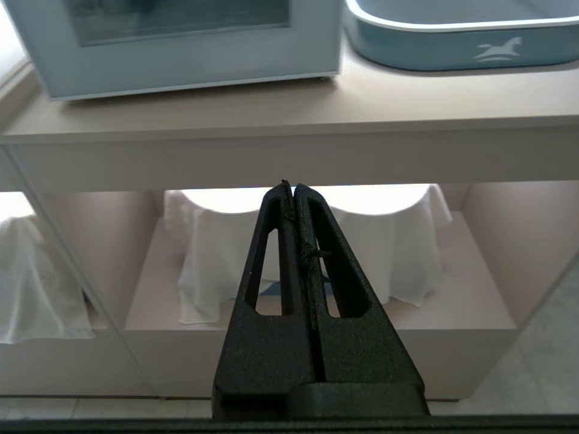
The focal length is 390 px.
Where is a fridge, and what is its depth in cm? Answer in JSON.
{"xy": [174, 60], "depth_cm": 48.5}
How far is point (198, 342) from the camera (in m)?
0.87
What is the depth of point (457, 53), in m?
0.52
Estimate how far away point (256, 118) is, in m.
0.47
